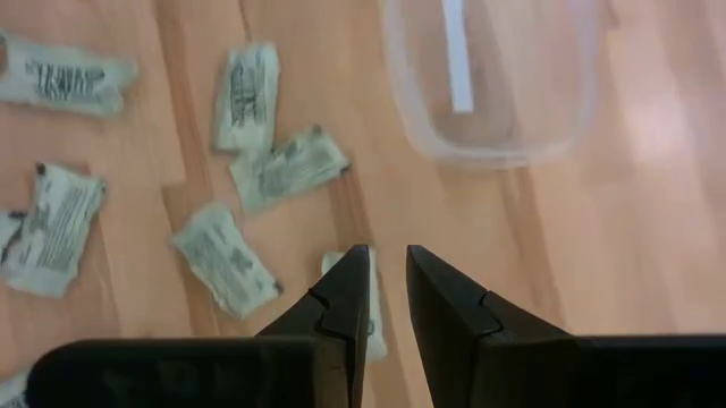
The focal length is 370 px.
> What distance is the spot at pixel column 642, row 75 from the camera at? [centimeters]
23.7
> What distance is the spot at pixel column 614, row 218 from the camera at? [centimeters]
22.5
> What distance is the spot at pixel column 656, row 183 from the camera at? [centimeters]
23.2
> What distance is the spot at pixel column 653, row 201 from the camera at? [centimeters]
23.1
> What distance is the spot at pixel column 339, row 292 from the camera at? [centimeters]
7.5
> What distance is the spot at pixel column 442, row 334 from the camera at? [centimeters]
7.9
